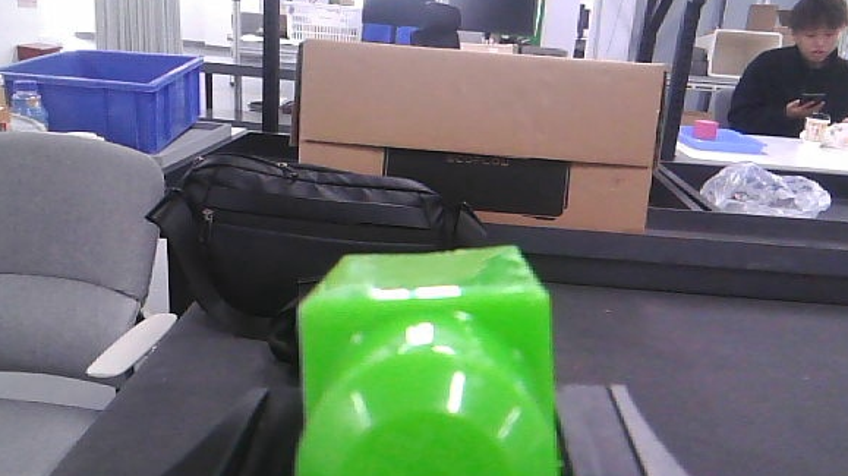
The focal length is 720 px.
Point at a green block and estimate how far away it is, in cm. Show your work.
Location: (426, 347)
Endpoints: (303, 429), (555, 429)
Span in the image = 555 - 303 = 252 px
Physical span ~ 2.8 cm
Depth = focal length * physical span / span in the image = 720 * 2.8 / 252 = 8.0 cm
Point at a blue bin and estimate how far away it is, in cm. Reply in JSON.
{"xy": [98, 94], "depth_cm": 142.6}
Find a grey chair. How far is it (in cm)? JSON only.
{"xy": [49, 246], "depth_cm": 117.7}
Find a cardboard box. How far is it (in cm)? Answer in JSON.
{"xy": [481, 123], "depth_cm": 89.9}
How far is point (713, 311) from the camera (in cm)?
88.6
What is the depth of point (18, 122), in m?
1.314
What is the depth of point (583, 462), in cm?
8.5
